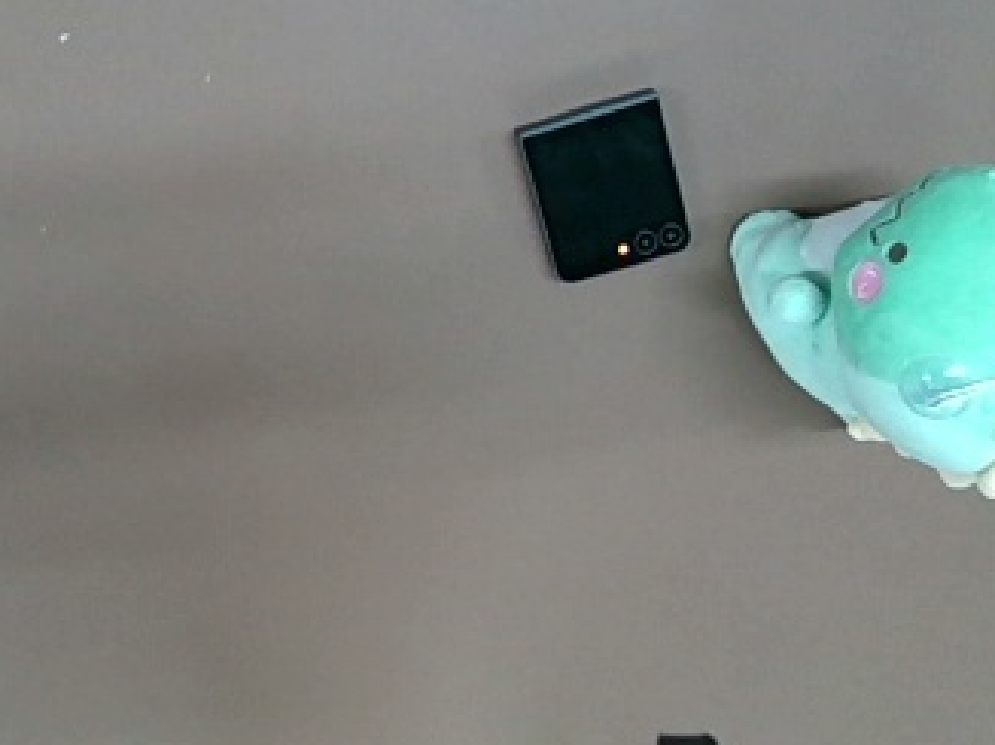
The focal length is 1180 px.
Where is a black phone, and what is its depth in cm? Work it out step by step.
Position in the image: (607, 193)
Opposite edges: (585, 108), (626, 267)
Apparent size = sqrt((626 - 585)**2 + (267 - 108)**2) = 164 px
Physical size ~ 8.3 cm
Depth = focal length * physical size / apparent size = 1180 * 8.3 / 164 = 59.7 cm
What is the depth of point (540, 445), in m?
0.631
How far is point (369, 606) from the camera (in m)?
0.658
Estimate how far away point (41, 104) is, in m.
0.582
